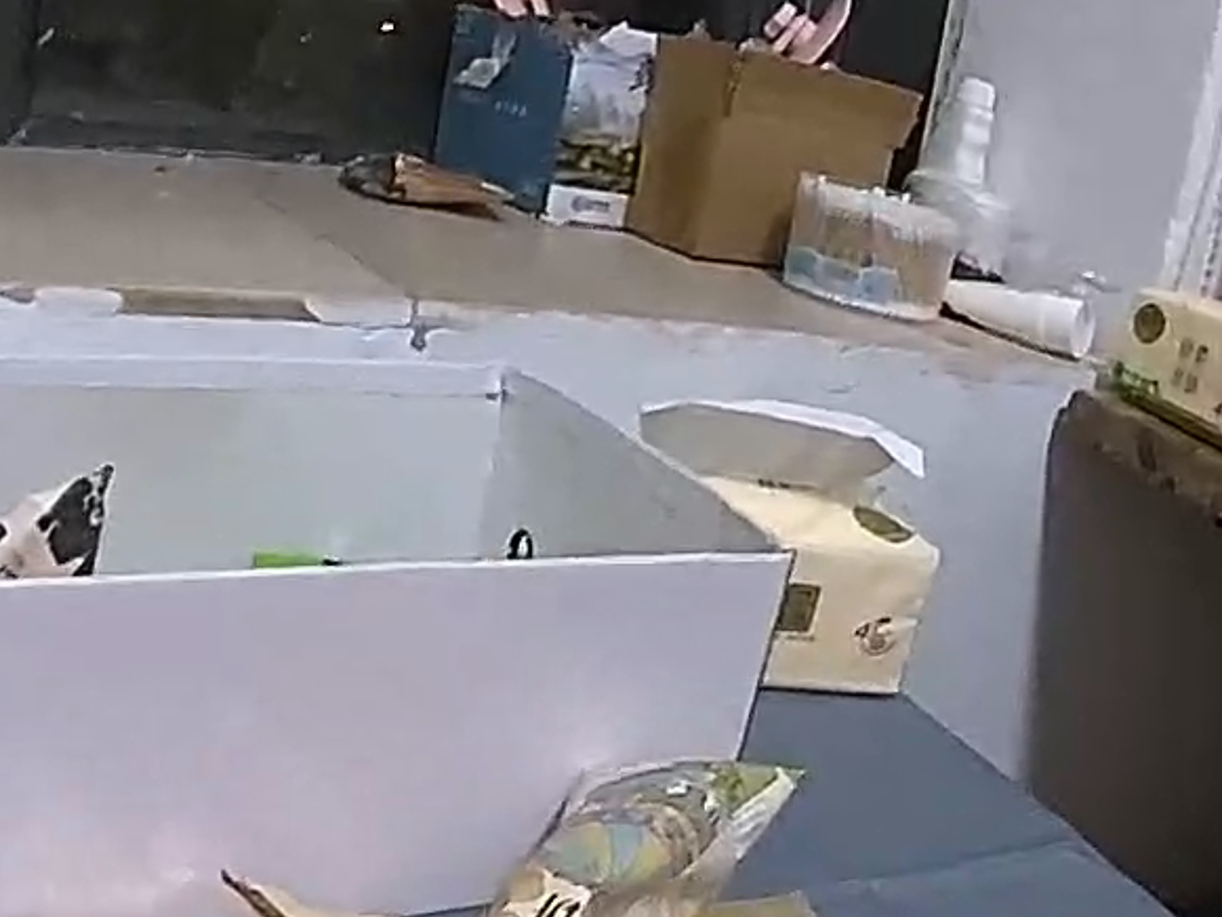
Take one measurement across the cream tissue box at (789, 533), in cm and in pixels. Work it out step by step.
True size ~ 12.7 cm
Edges: (789, 404), (789, 686)
Size in the image = 686 - 404 = 282 px
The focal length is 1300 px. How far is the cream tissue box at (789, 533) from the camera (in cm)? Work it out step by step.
Depth = focal length * true size / size in the image = 1300 * 12.7 / 282 = 58.5 cm
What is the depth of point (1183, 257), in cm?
79.7
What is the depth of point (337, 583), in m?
0.33
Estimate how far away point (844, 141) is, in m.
0.89
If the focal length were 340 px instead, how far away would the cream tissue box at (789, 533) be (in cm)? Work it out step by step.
Depth = focal length * true size / size in the image = 340 * 12.7 / 282 = 15.3 cm
